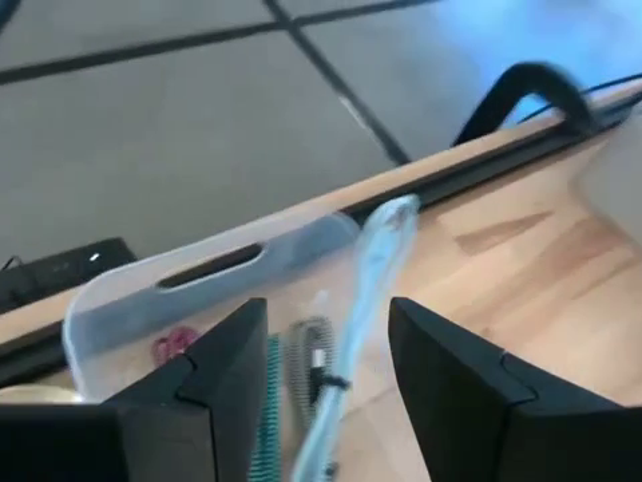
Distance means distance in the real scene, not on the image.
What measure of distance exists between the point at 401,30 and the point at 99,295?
6.839 ft

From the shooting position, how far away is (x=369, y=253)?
0.212 metres

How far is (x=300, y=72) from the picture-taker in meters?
1.665

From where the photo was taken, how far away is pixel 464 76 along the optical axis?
73.62 inches

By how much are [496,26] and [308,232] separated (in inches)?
92.17

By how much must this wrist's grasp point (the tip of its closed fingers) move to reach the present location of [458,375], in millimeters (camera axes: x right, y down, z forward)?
(20, 2, -37)

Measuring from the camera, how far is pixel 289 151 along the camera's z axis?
1.434 metres

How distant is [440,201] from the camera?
1.153ft

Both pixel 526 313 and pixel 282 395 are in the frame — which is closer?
pixel 282 395

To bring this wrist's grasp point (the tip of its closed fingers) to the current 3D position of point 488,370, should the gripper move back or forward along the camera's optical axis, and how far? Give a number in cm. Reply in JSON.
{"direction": "back", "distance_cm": 4.0}

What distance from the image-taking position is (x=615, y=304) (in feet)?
1.092

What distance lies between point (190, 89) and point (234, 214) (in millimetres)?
551

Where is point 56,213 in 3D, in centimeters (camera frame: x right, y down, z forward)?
(-71.7, -7.4, 112.5)

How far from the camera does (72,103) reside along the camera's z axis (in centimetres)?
134.0

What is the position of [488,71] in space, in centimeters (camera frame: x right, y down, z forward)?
(72.2, -73.1, 192.3)

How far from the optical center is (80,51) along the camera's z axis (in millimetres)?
1475

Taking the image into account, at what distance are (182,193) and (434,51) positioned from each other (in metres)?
1.315

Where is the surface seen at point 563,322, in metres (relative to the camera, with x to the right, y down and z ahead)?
(0.171, 0.057, 0.315)

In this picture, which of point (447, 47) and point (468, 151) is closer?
point (468, 151)

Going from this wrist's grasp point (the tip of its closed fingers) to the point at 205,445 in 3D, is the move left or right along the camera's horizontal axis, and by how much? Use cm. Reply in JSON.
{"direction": "left", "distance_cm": 1.8}

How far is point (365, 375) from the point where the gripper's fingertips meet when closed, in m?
0.167

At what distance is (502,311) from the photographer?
0.309 meters

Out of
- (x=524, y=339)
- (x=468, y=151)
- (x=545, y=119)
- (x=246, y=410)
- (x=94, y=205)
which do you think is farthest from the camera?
(x=94, y=205)

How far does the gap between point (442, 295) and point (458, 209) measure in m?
0.081

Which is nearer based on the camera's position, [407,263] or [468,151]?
[407,263]

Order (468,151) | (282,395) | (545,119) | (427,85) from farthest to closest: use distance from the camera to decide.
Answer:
(427,85), (545,119), (468,151), (282,395)

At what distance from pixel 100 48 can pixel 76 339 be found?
1.660 meters
